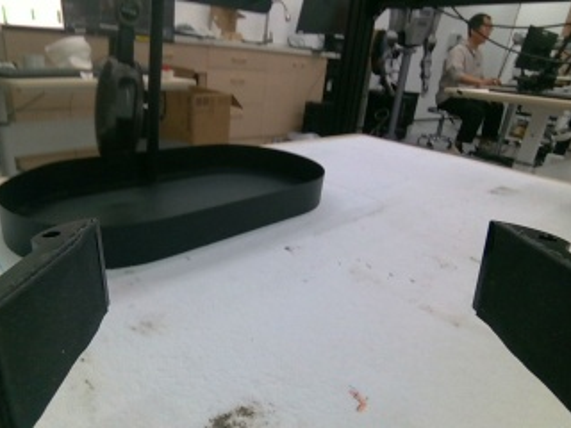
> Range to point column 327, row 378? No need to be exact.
18cm
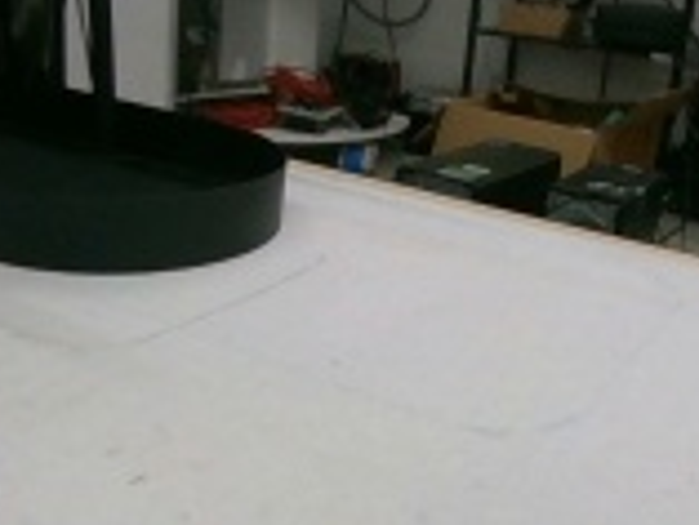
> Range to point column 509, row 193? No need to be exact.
182cm
